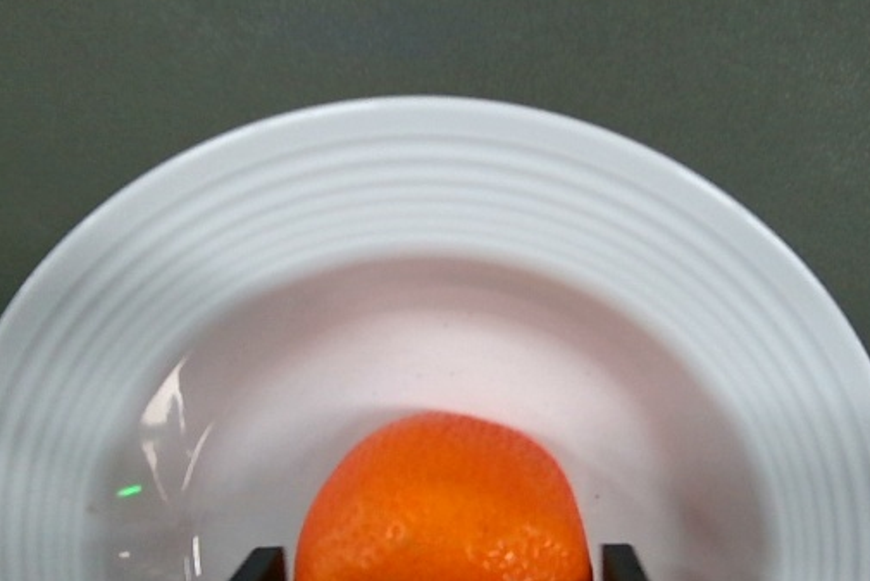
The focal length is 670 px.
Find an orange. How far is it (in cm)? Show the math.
Pixel: (445, 576)
Opposite edges: (295, 578), (591, 578)
Size in pixels = 591 − 295 = 296 px
Real size ≈ 5.9 cm
Distance from the camera = focal length × real size / size in pixels = 670 × 5.9 / 296 = 13.4 cm
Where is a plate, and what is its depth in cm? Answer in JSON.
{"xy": [338, 269], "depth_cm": 14.8}
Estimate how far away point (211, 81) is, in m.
0.163
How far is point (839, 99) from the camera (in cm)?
16.4
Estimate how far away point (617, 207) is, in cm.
13.9
